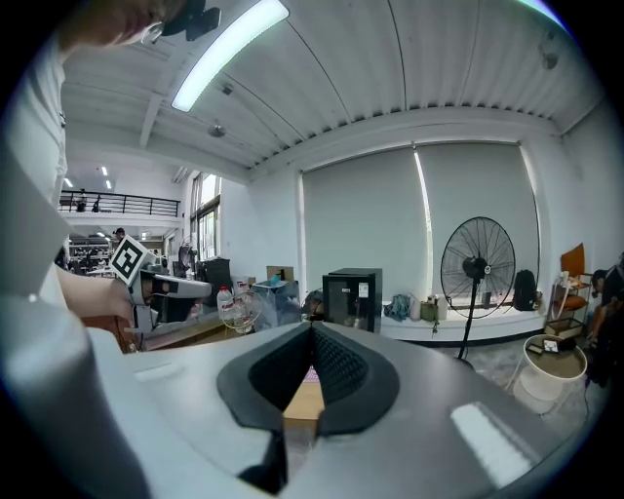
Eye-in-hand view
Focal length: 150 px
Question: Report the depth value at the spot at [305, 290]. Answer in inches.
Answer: Estimated at 89.1 in.

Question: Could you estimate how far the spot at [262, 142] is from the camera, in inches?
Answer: That's 73.7 in.

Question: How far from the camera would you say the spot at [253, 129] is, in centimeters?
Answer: 155.0 cm.

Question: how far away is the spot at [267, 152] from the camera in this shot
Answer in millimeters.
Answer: 2135 mm from the camera.

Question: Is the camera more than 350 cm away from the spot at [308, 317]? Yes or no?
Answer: No.

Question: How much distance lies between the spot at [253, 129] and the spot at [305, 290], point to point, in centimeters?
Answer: About 245.3 cm, straight-line.

